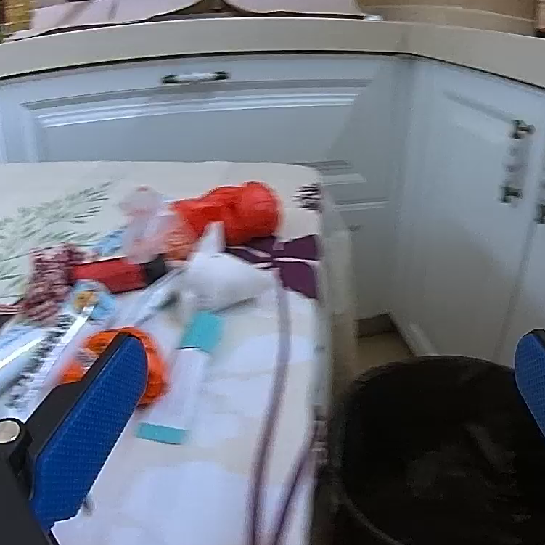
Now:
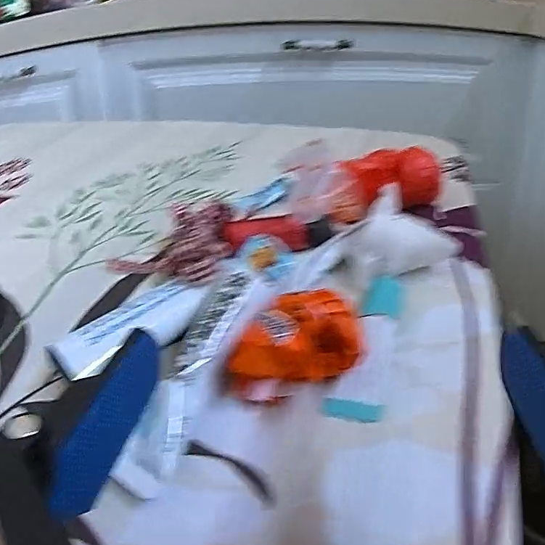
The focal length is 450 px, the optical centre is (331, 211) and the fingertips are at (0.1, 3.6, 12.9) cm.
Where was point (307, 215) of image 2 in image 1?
[140, 257]
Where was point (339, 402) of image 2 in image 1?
[151, 426]
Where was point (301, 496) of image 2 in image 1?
[111, 509]
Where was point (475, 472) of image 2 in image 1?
[265, 492]
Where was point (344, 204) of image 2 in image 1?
[178, 243]
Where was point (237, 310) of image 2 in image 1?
[62, 347]
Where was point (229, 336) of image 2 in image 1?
[54, 370]
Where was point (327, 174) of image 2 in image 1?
[157, 217]
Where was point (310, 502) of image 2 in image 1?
[118, 514]
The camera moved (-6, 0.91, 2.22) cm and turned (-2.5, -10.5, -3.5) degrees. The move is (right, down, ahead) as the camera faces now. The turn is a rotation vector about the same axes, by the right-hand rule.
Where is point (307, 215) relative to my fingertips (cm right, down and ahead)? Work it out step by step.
Match in image 1: (140, 257)
Lens distortion: too large to triangulate
Depth by eye ≈ 27.3 cm
Right of the camera = (x − centre x) × depth ÷ focal length = (307 − 331) × 27.3 ÷ 450 = -1.5 cm
Down from the camera = (y − centre y) × depth ÷ focal length = (215 − 211) × 27.3 ÷ 450 = 0.2 cm
From the fingertips = (right, down, depth) − fingertips = (-1.5, 0.2, 27.3) − (0.1, 3.6, 12.9) = (-1.6, -3.4, 14.4) cm
Between the fingers? no
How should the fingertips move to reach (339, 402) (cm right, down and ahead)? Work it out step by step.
Match in image 1: (151, 426)
Lens distortion: too large to triangulate
Depth by eye ≈ 18.0 cm
Right of the camera ≈ 0.3 cm
Down from the camera ≈ 8.2 cm
From the fingertips = (right, down, depth) − fingertips = (0.3, 8.2, 18.0) − (0.1, 3.6, 12.9) = (0.2, 4.6, 5.1) cm
Between the fingers? no
